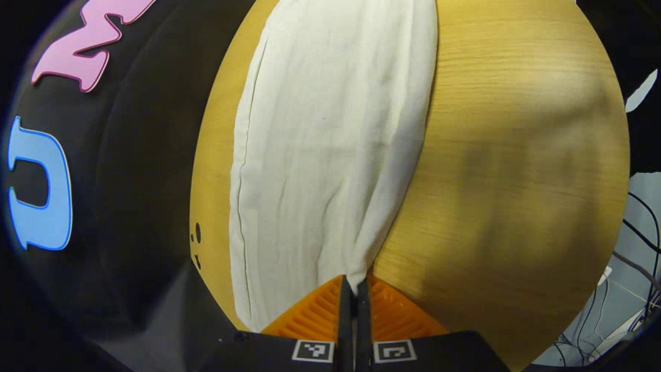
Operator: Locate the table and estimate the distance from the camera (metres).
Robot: column 520, row 146, 0.079 m
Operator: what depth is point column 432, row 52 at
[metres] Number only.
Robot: 0.107
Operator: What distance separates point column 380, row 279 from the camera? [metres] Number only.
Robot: 0.135
